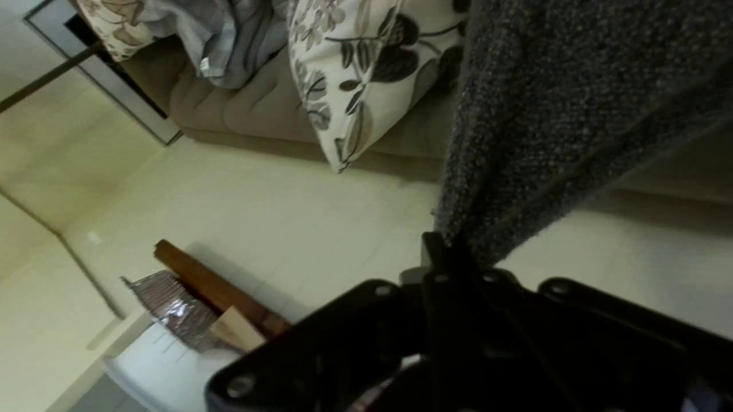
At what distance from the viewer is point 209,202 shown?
41.34 inches

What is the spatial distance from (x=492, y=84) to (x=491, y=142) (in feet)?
0.06

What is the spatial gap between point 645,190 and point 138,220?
1168 mm

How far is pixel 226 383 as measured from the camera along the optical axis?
3.34 inches

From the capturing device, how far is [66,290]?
1057 millimetres

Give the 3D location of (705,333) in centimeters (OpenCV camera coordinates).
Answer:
(8.0, 3.0, 10.0)

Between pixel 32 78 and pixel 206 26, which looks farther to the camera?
pixel 32 78

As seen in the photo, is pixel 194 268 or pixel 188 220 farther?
pixel 188 220

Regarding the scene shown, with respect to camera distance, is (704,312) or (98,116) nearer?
(704,312)

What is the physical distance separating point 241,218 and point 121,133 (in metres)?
0.79

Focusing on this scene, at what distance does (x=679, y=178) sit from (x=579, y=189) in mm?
369

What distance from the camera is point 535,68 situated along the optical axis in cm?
13.8

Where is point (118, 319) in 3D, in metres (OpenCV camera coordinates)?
(-0.511, 0.227, 0.861)

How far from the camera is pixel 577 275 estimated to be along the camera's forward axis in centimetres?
50.2

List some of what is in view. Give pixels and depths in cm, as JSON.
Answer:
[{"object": "blanket", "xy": [550, 115], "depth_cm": 14.2}]

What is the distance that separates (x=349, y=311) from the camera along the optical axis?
10.9 cm

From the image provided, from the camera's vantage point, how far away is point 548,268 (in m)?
0.52

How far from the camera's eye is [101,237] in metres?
1.19
